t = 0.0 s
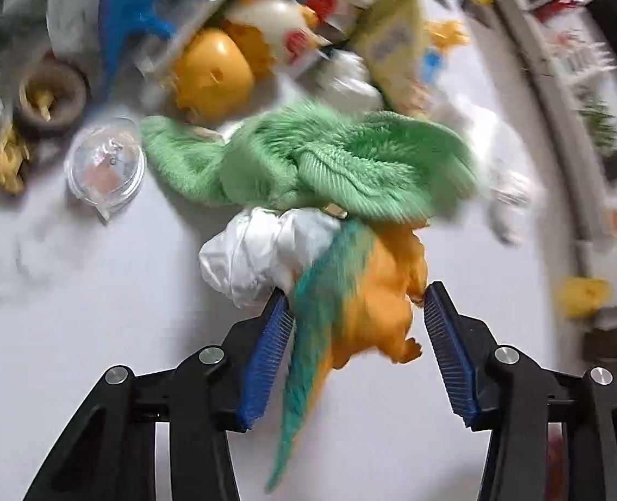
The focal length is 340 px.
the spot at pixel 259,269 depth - 114mm
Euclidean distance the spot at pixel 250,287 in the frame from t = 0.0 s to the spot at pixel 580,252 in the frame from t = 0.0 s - 2641mm
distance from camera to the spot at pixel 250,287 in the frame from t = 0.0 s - 119mm
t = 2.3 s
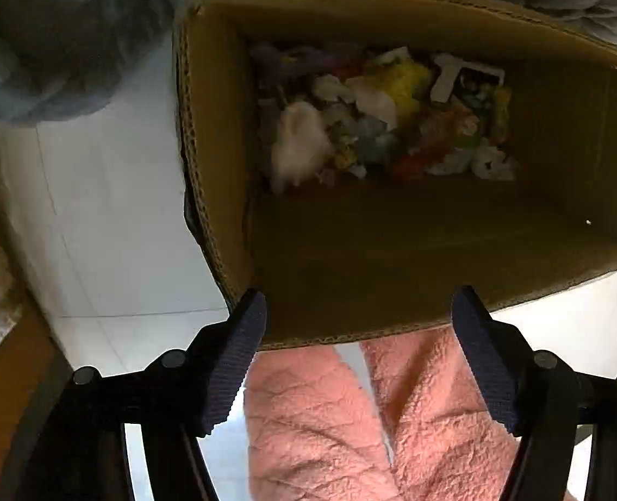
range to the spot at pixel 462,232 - 301mm
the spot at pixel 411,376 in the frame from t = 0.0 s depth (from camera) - 233mm
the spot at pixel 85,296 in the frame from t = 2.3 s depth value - 589mm
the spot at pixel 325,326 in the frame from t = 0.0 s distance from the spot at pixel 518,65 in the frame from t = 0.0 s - 3154mm
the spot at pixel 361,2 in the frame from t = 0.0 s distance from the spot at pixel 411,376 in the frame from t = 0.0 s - 291mm
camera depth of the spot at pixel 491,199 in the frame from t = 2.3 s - 374mm
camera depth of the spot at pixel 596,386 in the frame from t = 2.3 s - 60mm
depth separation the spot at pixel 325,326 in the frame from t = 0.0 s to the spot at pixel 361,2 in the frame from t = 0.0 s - 101mm
